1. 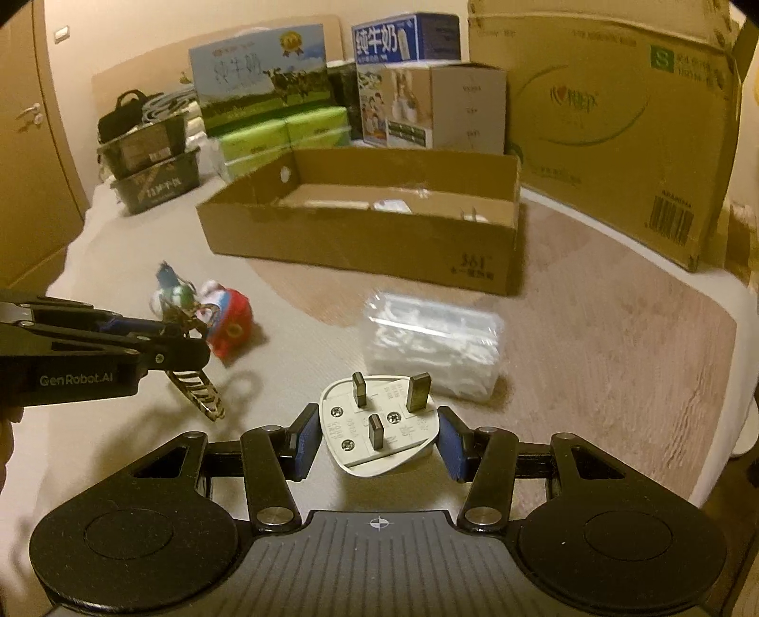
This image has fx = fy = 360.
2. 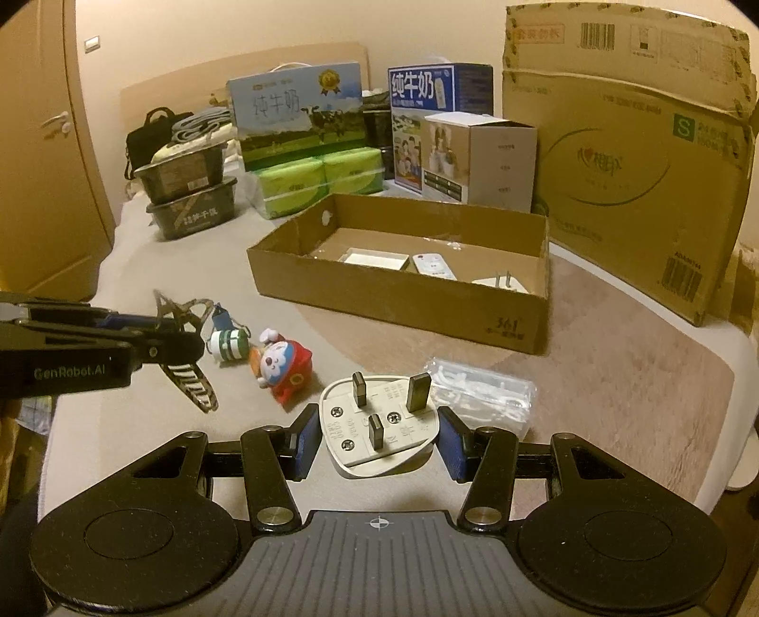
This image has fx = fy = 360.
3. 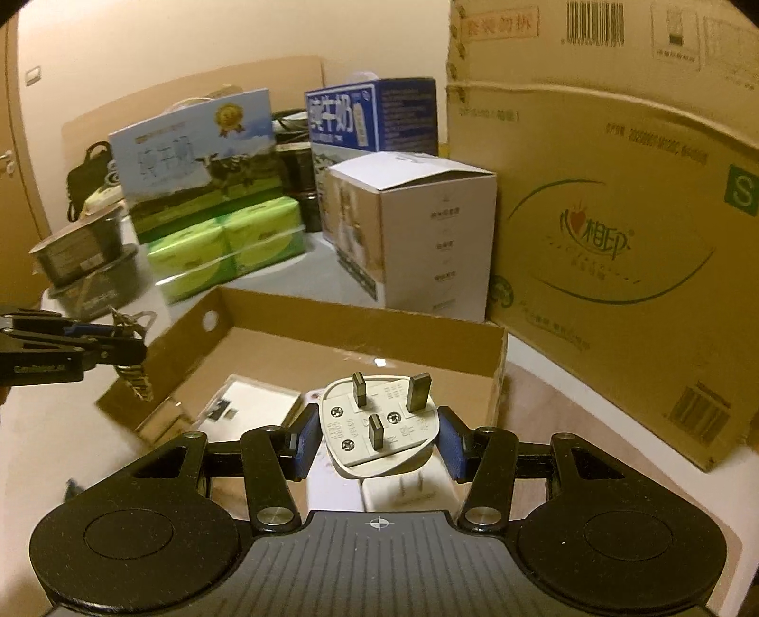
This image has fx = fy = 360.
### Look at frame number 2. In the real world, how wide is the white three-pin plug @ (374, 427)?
I'd put it at 4.3 centimeters.

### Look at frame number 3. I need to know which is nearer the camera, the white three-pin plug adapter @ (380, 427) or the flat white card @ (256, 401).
The white three-pin plug adapter is the nearer one.

